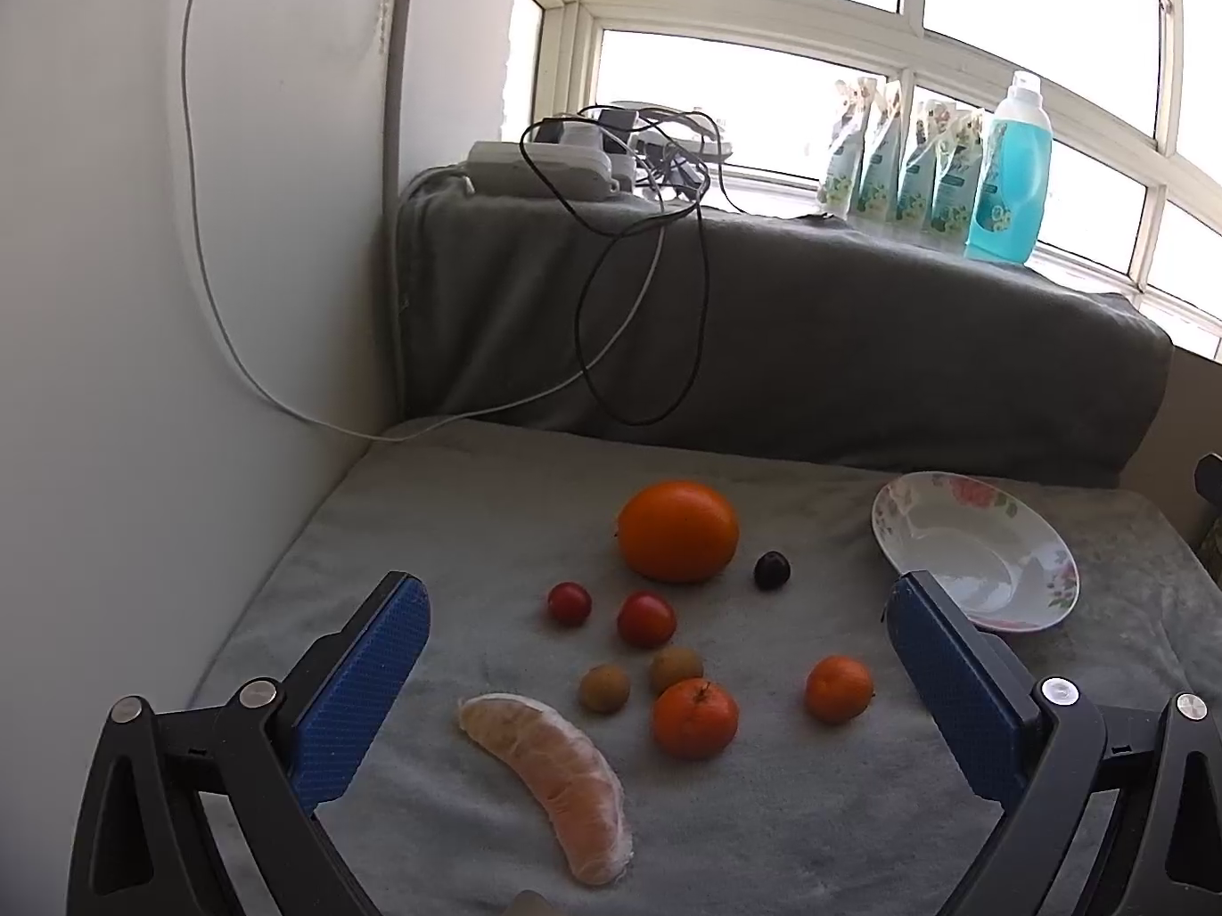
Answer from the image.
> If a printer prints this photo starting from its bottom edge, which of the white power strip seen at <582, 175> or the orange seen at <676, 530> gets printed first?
the orange
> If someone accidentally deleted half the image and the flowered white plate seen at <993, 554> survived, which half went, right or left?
left
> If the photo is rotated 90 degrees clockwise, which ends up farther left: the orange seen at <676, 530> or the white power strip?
the orange
